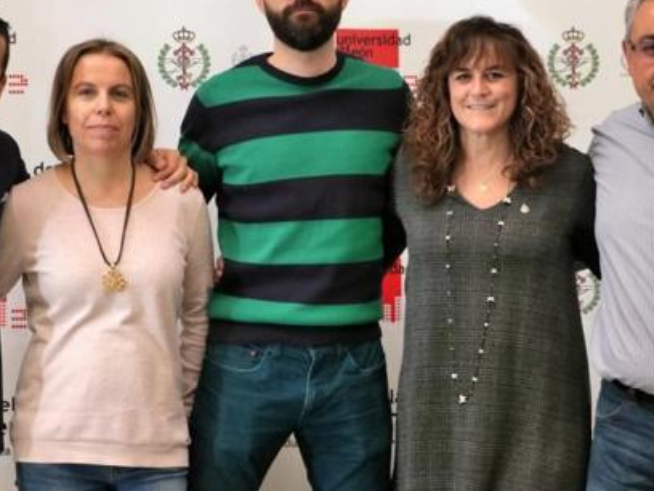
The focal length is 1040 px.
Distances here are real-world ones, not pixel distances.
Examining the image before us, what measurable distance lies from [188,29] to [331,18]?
0.79m

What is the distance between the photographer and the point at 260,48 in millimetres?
2858

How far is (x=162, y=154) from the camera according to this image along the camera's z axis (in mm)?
2150

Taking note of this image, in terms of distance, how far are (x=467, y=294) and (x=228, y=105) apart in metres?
0.66

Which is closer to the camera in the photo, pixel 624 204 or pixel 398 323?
pixel 624 204

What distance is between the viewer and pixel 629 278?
1.91 meters

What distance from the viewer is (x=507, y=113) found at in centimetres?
201

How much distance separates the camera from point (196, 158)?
2253 millimetres

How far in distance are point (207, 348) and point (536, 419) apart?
0.70 m

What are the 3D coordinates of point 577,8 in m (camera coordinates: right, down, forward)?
(0.69, -0.65, 2.88)

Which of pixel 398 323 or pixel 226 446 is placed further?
pixel 398 323

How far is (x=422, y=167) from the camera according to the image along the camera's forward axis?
203cm

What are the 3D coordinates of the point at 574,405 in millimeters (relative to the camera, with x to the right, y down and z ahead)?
(475, 306, 1992)

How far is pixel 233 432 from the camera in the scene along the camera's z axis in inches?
83.1

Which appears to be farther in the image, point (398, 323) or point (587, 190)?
point (398, 323)

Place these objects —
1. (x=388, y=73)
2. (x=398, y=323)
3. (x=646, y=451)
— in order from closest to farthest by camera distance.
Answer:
(x=646, y=451) → (x=388, y=73) → (x=398, y=323)

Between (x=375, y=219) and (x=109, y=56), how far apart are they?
627mm

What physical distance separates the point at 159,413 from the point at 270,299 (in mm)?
319

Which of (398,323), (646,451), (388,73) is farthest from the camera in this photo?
(398,323)

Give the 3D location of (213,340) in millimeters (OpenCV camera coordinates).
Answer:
(-237, 200, 2169)

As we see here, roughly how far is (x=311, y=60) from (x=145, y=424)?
0.83m

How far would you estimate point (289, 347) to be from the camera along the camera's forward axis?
2.09 m

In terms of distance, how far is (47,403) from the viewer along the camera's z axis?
1.97 meters
